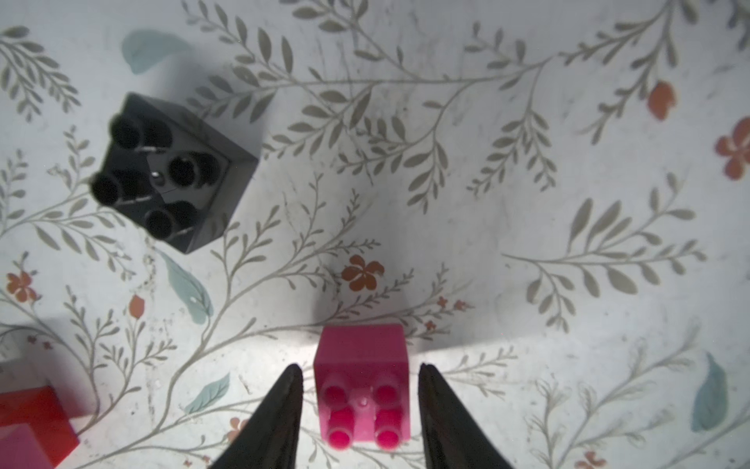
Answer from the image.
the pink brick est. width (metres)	0.030
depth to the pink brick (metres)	0.089
